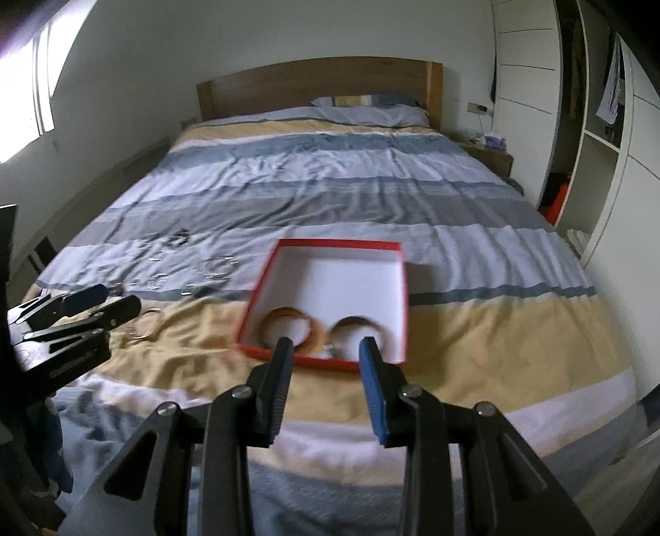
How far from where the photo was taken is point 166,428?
55mm

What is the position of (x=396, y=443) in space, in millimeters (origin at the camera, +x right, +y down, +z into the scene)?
(21, 50, 62)

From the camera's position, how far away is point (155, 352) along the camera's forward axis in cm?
30.0

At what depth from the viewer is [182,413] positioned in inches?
2.60

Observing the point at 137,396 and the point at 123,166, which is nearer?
the point at 137,396

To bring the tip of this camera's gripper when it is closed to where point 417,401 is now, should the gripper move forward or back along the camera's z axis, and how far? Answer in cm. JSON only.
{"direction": "back", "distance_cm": 5.9}

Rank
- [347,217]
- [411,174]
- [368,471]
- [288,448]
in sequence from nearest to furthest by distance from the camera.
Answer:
[368,471]
[288,448]
[347,217]
[411,174]

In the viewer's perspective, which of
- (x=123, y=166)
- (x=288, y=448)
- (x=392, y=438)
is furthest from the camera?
(x=123, y=166)

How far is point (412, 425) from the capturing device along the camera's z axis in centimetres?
6.3

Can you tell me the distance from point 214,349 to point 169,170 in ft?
3.751

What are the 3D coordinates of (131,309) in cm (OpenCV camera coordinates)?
(-15.6, 2.5, 15.9)

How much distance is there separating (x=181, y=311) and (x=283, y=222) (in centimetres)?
28.2

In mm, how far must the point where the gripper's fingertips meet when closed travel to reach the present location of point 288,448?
166

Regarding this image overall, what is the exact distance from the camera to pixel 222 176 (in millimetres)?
800

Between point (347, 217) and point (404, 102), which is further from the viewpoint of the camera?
point (404, 102)

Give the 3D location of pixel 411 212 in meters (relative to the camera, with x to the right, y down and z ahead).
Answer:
(0.185, -0.143, 0.521)

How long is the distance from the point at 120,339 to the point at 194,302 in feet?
0.519

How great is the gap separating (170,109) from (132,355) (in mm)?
2258

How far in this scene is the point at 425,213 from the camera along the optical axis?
516mm

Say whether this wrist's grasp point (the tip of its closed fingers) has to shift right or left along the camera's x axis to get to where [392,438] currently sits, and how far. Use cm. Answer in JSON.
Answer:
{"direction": "right", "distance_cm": 1.8}

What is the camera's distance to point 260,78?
137.7 centimetres

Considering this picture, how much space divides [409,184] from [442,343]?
483 millimetres

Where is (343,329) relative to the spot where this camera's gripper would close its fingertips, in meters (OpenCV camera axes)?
(0.022, 0.033, 0.204)

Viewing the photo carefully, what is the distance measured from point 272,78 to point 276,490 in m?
2.055

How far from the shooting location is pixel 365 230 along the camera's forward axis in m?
0.476

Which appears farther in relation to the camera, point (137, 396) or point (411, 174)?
point (411, 174)

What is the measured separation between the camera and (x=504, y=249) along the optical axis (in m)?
0.402
